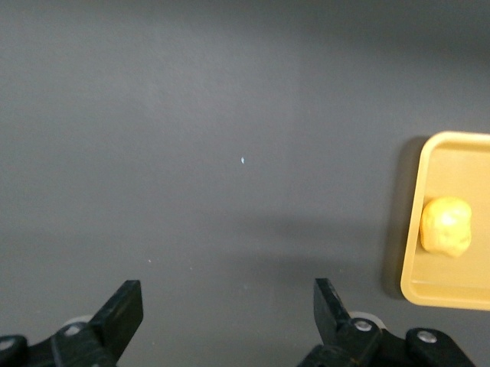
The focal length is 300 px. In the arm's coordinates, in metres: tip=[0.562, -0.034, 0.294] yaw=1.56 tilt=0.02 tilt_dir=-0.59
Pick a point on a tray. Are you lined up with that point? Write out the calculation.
Tray: pixel (455, 158)
Where the gripper would land: (242, 207)
Offset right in the picture ≈ 0.325 m
Offset up in the picture ≈ 0.071 m
Picture right, in the arm's axes = (cos(yaw), sin(yaw)) = (cos(1.56), sin(1.56)) = (0.011, 1.000)
Picture up, in the arm's axes = (-sin(yaw), cos(yaw)) = (-1.000, 0.011)
Move = offset right * picture right + offset up * picture up = 0.325 * (0.011, 1.000) + 0.071 * (-1.000, 0.011) = (-0.067, 0.326) m
Target = tip + move = (0.562, -0.034) + (-0.067, 0.326) = (0.495, 0.292) m
Length of the move = sqrt((-0.067)^2 + 0.326^2) = 0.333 m
Lined up (within 0.02 m)? 0.333 >= 0.02, so no
